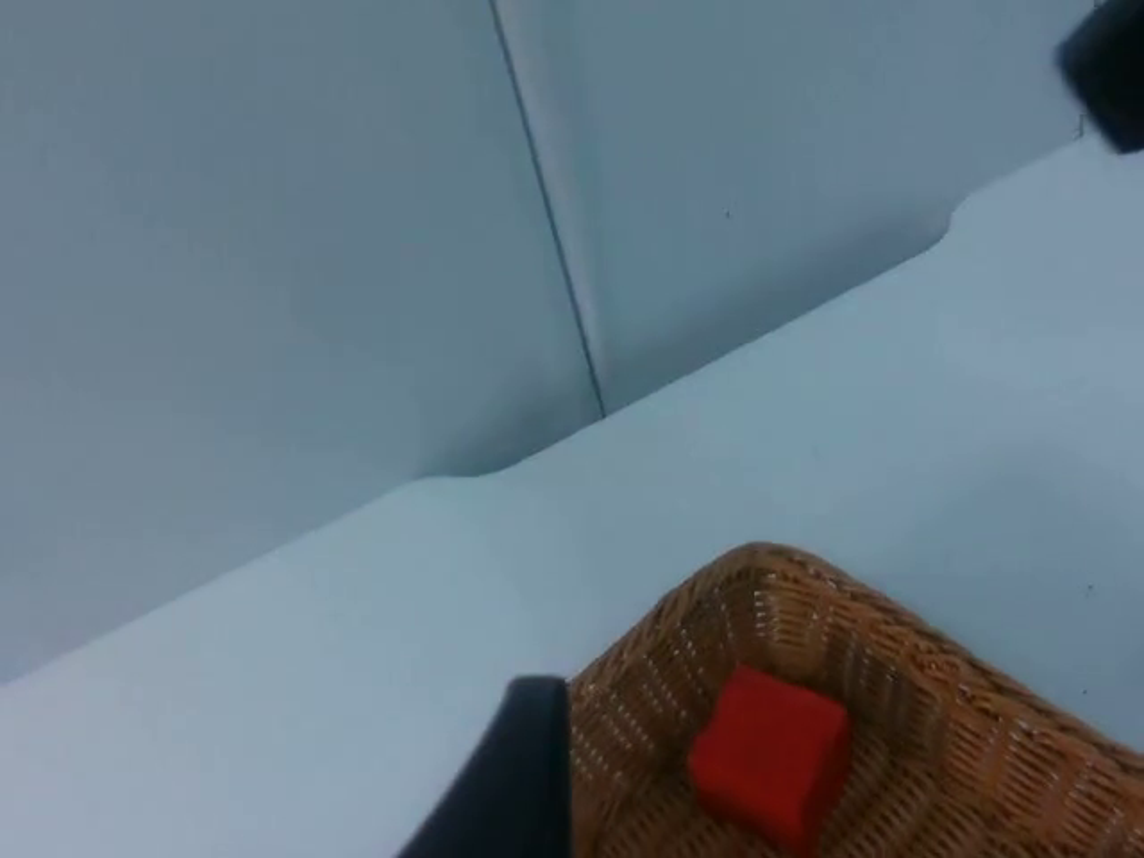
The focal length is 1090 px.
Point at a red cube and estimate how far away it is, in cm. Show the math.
Location: (767, 753)
Edge pixels: (738, 824), (803, 686)
Span in the image = √((803 - 738)² + (824 - 686)²) = 153 px
Real span ≈ 6.4 cm
Depth = focal length × real span / span in the image = 1090 × 6.4 / 153 = 45.6 cm
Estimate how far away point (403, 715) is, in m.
0.567
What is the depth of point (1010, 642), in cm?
52.8
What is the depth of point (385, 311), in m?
0.605
